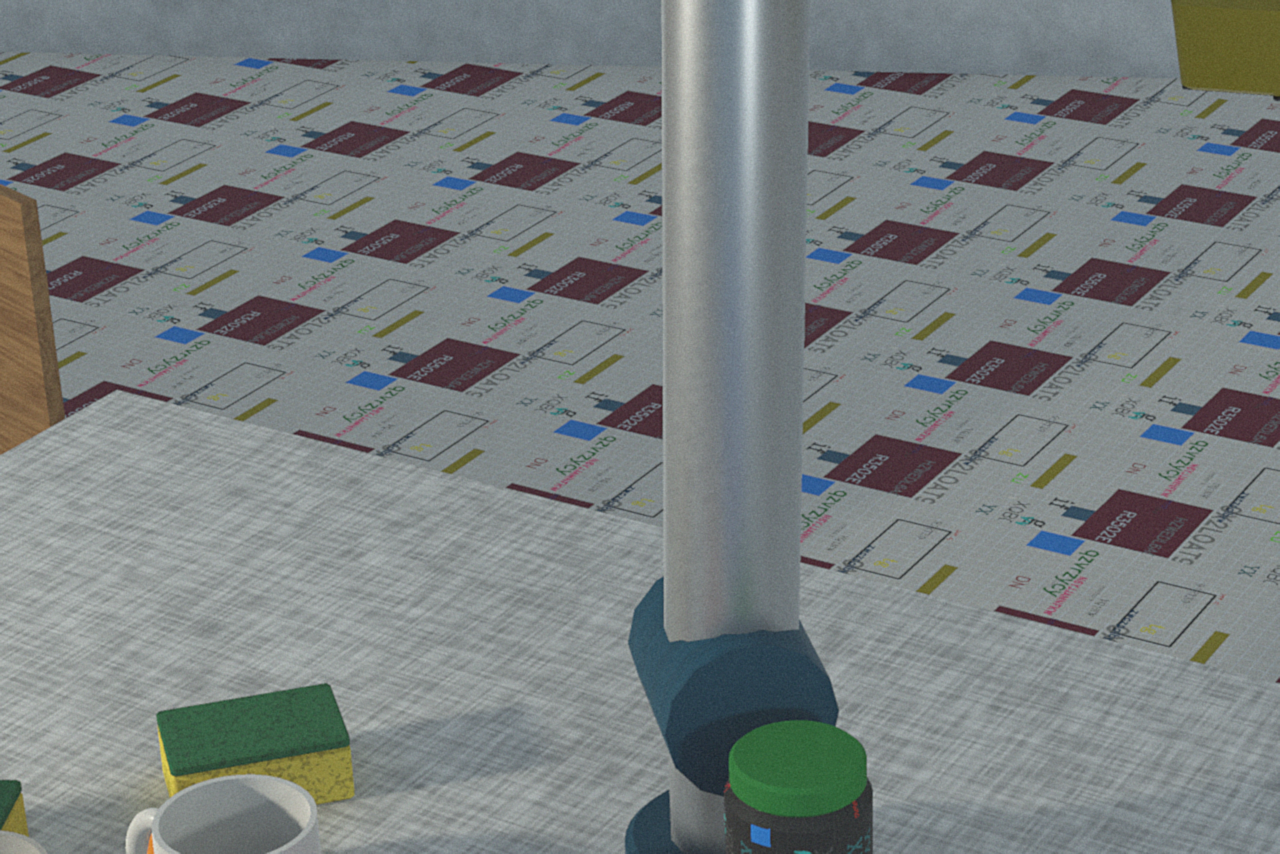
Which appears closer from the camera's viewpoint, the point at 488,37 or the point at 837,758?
the point at 837,758

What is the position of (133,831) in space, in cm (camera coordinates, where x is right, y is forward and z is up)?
(-23.7, 138.8, -18.9)

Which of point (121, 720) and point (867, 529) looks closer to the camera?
point (121, 720)

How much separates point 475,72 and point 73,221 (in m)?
0.795

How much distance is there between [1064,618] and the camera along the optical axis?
301.5 cm

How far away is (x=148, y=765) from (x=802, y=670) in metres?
0.411

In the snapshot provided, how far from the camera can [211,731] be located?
154.5cm

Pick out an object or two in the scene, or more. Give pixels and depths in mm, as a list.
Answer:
- jar (798,792): 1292 mm

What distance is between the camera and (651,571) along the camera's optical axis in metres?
1.768

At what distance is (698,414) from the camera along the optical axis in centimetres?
132.5

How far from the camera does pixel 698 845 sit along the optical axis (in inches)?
56.02

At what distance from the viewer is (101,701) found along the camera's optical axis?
165.3 cm

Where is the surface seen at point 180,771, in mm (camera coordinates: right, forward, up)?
(-235, 1516, -176)

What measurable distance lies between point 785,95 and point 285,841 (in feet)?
1.386

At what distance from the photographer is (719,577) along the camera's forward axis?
1.355 metres

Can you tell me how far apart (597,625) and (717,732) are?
34.6 cm

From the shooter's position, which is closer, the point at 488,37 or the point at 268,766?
the point at 268,766

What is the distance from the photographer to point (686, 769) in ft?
4.514
